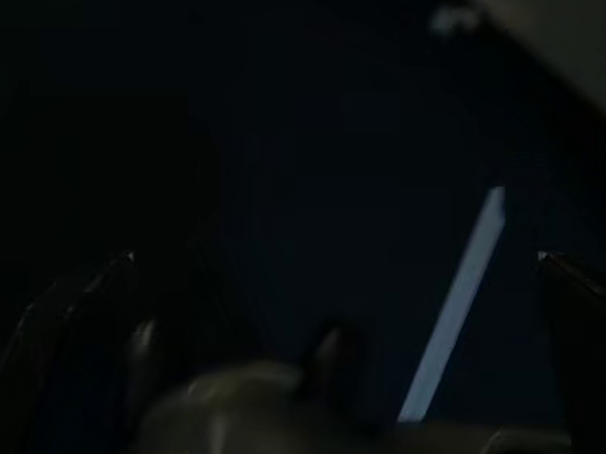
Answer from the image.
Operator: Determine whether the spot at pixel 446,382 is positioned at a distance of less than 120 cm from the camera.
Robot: yes
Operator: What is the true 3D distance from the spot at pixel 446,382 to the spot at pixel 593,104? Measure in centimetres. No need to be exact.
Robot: 43 cm
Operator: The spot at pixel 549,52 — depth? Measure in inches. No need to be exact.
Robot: 35 in
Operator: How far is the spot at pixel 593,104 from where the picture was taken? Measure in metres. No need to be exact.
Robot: 0.92 m
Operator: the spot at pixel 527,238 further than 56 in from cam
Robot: no
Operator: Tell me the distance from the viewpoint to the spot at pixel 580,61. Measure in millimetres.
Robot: 905 mm
